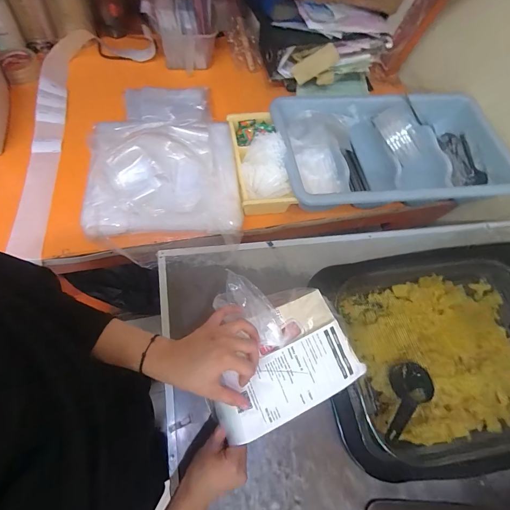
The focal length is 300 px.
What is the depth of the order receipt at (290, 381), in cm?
38.5
